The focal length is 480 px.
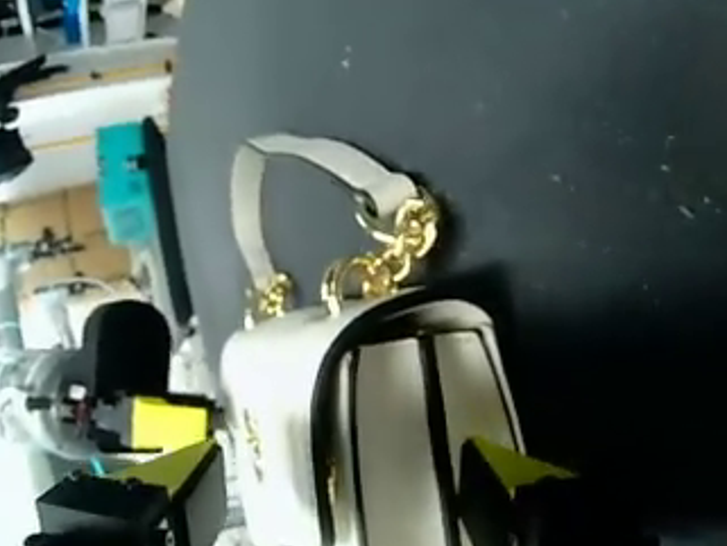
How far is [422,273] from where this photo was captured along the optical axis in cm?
15.0

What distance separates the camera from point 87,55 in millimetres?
2871

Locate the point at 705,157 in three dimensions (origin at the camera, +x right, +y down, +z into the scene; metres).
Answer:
(0.059, -0.019, 0.066)

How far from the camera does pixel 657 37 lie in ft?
0.221

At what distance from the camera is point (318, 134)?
204 millimetres

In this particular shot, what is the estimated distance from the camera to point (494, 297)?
4.83 inches

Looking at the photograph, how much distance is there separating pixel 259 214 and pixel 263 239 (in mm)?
16

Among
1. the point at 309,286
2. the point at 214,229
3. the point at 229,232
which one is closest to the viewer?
the point at 309,286

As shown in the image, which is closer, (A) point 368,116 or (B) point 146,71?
(A) point 368,116

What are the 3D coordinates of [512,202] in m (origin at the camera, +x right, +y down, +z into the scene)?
(0.036, -0.017, 0.112)

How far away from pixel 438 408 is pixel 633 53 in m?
0.086

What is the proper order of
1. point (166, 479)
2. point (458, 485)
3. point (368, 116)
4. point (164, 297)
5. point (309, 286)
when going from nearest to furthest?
point (166, 479) < point (458, 485) < point (368, 116) < point (309, 286) < point (164, 297)

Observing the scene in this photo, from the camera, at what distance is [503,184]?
0.372 ft

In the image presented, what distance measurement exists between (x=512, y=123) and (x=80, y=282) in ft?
7.597

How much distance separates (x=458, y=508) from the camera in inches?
3.94

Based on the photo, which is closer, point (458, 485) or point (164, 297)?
point (458, 485)

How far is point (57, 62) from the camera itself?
2755 millimetres

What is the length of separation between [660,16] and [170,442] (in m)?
0.249

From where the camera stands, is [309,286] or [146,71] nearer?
[309,286]

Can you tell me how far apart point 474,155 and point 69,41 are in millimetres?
3923

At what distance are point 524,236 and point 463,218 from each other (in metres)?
0.023

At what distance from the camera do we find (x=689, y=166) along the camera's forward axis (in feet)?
0.226

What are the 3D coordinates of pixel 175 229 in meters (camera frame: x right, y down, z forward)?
(-0.570, -0.130, 1.379)
